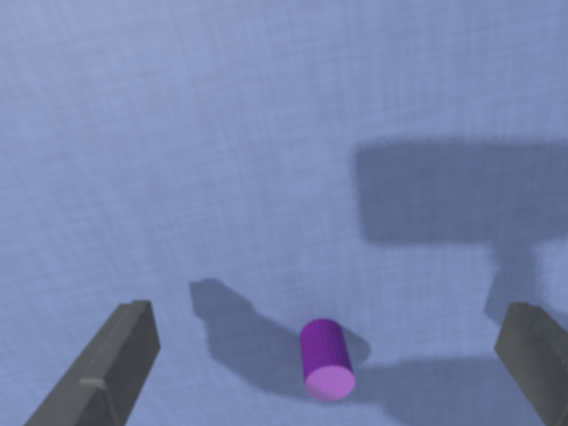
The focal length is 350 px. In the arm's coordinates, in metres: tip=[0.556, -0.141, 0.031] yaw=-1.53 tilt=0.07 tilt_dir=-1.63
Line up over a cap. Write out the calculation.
Cap: pixel (325, 361)
Spot straight below the gripper: (317, 269)
Error right in the image ≈ 0.001 m
Error up in the image ≈ -0.022 m
Image right, in the arm's axes = (cos(yaw), sin(yaw)) = (cos(-1.53), sin(-1.53)) = (0.041, -0.999)
Image up, in the arm's axes = (-sin(yaw), cos(yaw)) = (0.999, 0.041)
Move = error right * image right + error up * image up = 0.001 * (0.041, -0.999) + (-0.022) * (0.999, 0.041) = (-0.022, -0.002) m
New position = tip + move = (0.556, -0.141) + (-0.022, -0.002) = (0.534, -0.143) m
Length of the move = sqrt((-0.022)^2 + (-0.002)^2) = 0.022 m
Lined up before the move (within 0.02 m)? 0.022 >= 0.02, so no
